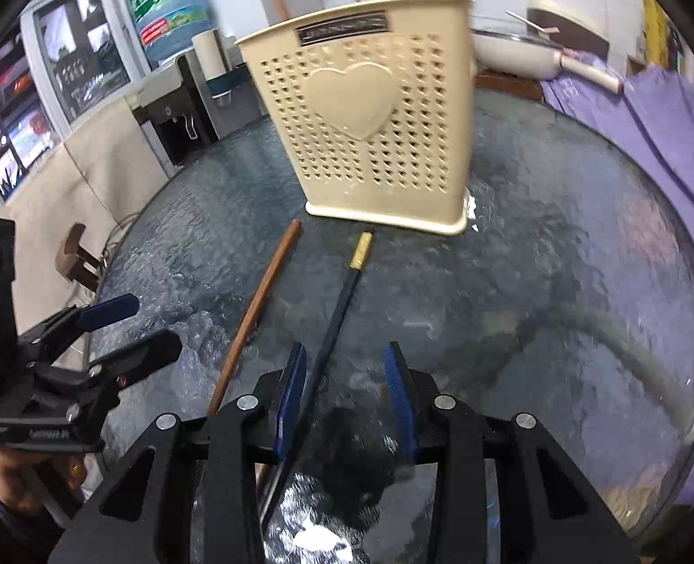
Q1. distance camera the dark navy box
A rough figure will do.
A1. dark navy box not visible

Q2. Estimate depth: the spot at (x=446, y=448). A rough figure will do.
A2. 6cm

